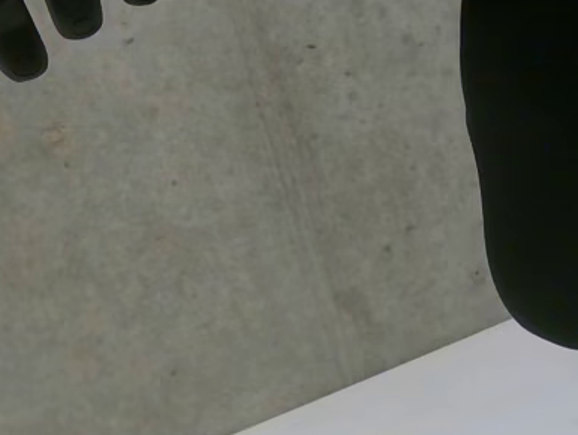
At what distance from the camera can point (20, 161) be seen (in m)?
0.646

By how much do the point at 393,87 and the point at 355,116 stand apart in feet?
0.207

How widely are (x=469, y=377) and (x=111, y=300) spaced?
427 mm

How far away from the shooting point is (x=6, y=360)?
25.78 inches

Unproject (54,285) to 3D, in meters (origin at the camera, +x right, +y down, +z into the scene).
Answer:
(-0.271, 0.079, 0.663)

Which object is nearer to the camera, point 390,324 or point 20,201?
point 20,201

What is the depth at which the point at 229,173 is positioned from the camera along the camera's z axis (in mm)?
710

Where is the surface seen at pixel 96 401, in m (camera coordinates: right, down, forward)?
(-0.229, 0.218, 0.684)

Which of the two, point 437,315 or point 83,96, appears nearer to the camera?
point 83,96

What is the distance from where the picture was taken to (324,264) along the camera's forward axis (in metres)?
0.750

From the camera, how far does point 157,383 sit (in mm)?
702

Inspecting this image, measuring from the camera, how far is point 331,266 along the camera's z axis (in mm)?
752

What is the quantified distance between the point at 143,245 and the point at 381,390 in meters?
0.340

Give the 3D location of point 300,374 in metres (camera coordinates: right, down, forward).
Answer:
(0.013, 0.200, 0.750)

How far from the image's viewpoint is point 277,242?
731 mm

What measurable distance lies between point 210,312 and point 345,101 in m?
0.311

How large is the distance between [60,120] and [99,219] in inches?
4.75

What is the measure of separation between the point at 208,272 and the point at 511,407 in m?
0.361

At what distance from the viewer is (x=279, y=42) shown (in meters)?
0.716

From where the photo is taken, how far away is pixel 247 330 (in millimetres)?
728
